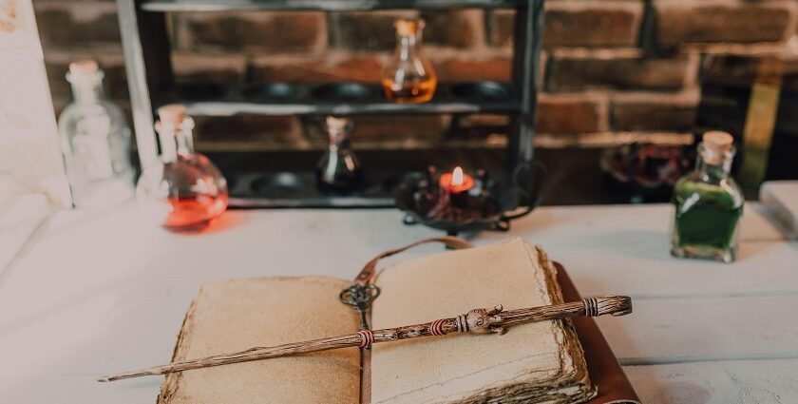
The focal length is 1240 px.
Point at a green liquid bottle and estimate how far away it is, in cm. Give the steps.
Location: (708, 204)
Opposite edges: (702, 258), (716, 131)
Size in pixels = √((716 − 702)² + (258 − 131)²) = 128 px
True size ≈ 9.9 cm
Depth = focal length × true size / size in pixels = 1240 × 9.9 / 128 = 95.9 cm
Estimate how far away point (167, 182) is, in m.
1.014
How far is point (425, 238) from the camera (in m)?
1.021
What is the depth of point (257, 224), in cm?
104.9
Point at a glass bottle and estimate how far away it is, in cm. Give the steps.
Location: (94, 142)
Opposite edges: (83, 62), (104, 204)
Size in pixels = √((104 − 83)² + (204 − 62)²) = 144 px
True size ≈ 12.8 cm
Depth = focal length × true size / size in pixels = 1240 × 12.8 / 144 = 110.2 cm
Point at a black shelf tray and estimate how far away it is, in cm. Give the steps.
Location: (338, 99)
Opposite edges: (159, 99), (518, 102)
Size in pixels = √((518 − 159)² + (102 − 99)²) = 359 px
True size ≈ 31.4 cm
Depth = focal length × true size / size in pixels = 1240 × 31.4 / 359 = 108.5 cm
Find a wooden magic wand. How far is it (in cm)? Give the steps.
Location: (397, 334)
Opposite edges: (97, 379), (629, 299)
Size in pixels = √((629 − 97)² + (379 − 299)²) = 538 px
True size ≈ 35.2 cm
Depth = focal length × true size / size in pixels = 1240 × 35.2 / 538 = 81.1 cm
